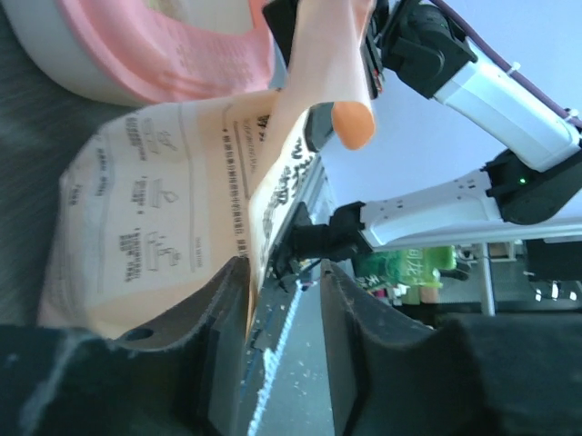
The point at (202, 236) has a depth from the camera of 8.4 inches.
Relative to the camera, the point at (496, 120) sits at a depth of 15.4 inches.
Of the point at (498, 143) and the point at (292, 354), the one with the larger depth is the point at (498, 143).
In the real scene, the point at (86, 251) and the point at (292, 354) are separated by 18.2 inches, point to point.
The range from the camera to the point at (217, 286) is 4.2 inches.
